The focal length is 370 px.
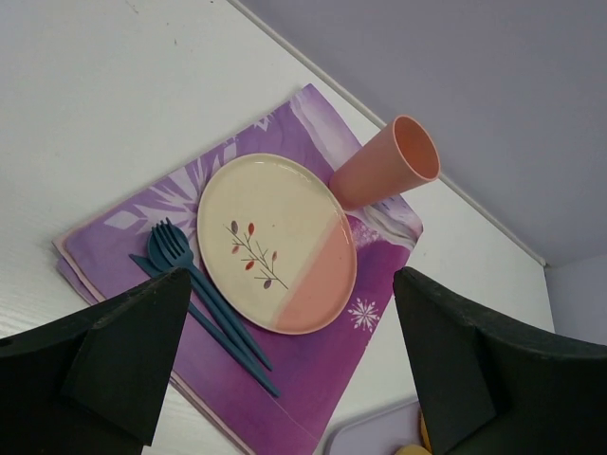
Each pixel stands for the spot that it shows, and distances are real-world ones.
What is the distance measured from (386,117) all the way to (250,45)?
0.276 metres

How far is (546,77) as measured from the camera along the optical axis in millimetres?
558

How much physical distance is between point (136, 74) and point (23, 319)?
259mm

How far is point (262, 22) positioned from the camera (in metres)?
0.549

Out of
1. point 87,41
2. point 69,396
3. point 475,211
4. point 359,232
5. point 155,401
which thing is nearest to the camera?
point 69,396

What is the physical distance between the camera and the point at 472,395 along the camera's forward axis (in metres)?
0.082

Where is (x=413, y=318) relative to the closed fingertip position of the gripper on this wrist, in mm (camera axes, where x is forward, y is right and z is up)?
(-22, 43, -14)

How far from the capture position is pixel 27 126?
0.302 meters

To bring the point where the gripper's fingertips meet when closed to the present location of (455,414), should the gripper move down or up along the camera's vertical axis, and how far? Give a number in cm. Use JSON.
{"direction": "down", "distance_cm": 2.9}

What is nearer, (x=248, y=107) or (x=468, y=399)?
(x=468, y=399)

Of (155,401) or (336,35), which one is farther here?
(336,35)

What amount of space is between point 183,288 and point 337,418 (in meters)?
0.310

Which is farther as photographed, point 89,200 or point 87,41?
point 87,41

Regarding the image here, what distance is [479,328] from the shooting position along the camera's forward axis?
83 mm

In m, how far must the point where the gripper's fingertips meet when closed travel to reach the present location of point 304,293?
0.266

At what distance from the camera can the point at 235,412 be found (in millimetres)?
319

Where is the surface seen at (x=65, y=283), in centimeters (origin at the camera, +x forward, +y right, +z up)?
(27.9, -18.3, -3.9)

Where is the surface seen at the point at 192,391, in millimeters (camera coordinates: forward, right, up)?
(303, -94, -131)

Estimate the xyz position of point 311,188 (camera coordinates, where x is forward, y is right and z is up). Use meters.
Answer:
(0.474, 0.007, 0.057)

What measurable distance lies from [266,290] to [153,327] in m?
0.269

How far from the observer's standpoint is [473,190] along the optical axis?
2.555 feet

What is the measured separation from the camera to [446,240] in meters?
0.660

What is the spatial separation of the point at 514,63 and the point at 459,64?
78 millimetres

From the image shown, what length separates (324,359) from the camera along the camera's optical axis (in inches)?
15.64

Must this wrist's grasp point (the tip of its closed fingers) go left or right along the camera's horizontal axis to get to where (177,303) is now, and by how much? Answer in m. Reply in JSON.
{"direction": "left", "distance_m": 0.042}

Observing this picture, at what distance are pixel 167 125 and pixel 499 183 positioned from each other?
2.131 feet

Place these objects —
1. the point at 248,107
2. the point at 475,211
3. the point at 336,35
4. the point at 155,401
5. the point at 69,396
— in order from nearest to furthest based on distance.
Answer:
the point at 69,396 → the point at 155,401 → the point at 248,107 → the point at 336,35 → the point at 475,211
